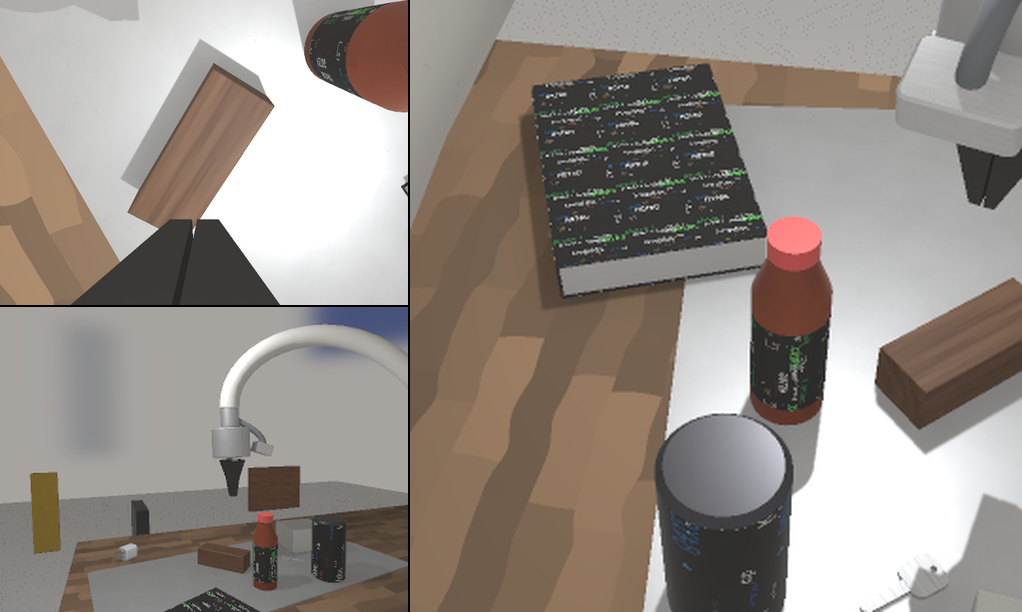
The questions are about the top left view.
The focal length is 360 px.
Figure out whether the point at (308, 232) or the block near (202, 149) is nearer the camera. In the depth comparison of the block near (202, 149) and the point at (308, 232), the closer one is the block near (202, 149).
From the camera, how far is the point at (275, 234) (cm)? The point at (275, 234) lies at roughly 28.7 cm from the camera.
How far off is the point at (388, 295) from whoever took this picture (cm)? The point at (388, 295) appears at a camera distance of 30.2 cm.
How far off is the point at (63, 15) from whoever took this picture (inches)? The point at (63, 15) is at a depth of 9.4 in.
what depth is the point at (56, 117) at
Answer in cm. Looking through the camera, the point at (56, 117) is about 26.2 cm away.
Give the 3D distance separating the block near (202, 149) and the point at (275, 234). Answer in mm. A string stretched from the block near (202, 149) to the point at (275, 234) would measure 109 mm.
